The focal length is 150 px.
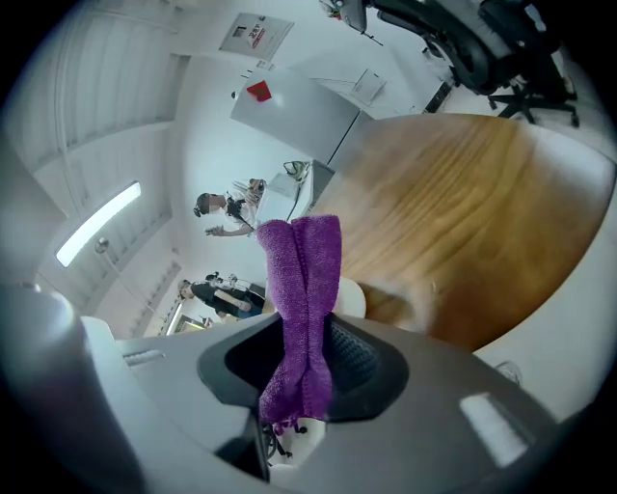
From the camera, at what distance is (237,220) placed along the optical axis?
1.30 metres

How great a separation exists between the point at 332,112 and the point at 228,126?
142.8cm

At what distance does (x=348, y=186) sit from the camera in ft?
1.26

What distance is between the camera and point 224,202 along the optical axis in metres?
1.24

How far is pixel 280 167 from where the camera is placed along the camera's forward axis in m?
1.79

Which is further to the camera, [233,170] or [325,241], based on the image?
[233,170]

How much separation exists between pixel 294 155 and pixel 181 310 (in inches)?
240.70

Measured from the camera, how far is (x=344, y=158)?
518 mm

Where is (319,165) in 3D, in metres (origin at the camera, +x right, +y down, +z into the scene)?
(0.131, -0.867, 1.483)

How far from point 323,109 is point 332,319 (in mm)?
1320

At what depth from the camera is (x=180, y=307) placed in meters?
3.88

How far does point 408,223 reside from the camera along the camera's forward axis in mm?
161

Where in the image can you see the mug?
(351, 298)

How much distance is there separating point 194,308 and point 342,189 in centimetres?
584.3

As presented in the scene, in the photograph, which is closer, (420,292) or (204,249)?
(420,292)

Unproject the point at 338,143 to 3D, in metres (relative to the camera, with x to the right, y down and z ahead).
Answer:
(0.249, -0.806, 1.013)

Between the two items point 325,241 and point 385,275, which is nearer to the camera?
point 325,241

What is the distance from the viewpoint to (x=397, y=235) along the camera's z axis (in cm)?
17.2

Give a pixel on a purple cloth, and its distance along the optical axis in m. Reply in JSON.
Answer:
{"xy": [304, 309], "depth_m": 0.090}
